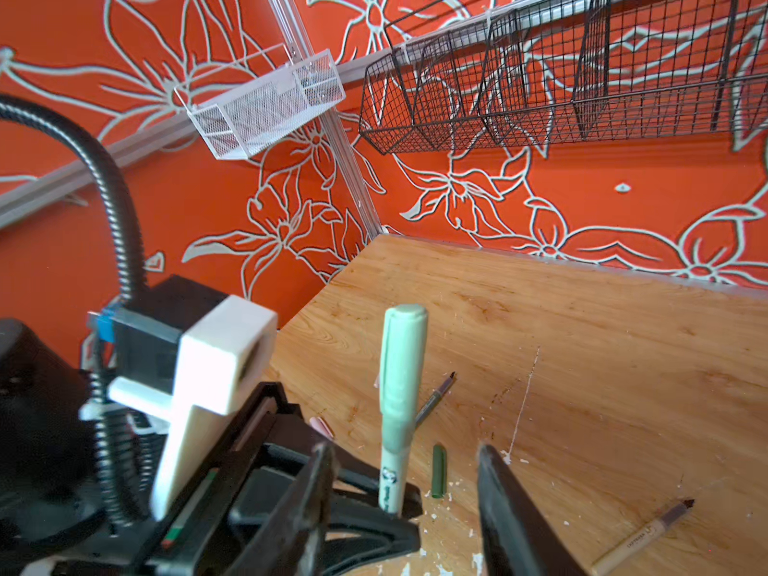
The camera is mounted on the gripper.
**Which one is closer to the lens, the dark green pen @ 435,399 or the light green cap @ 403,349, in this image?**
the light green cap

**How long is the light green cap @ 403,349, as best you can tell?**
0.041 m

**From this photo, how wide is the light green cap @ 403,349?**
0.014 m

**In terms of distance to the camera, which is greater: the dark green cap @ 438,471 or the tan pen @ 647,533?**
the dark green cap

